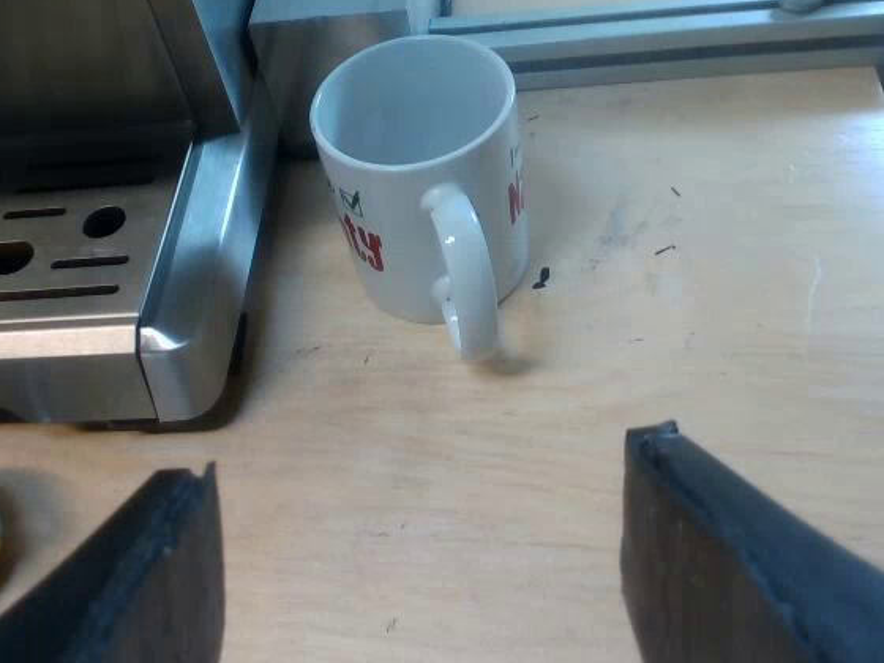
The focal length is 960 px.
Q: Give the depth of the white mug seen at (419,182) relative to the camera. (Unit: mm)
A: approx. 357 mm
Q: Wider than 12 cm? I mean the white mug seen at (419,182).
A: no
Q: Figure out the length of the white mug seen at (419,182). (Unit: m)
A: approx. 0.120 m
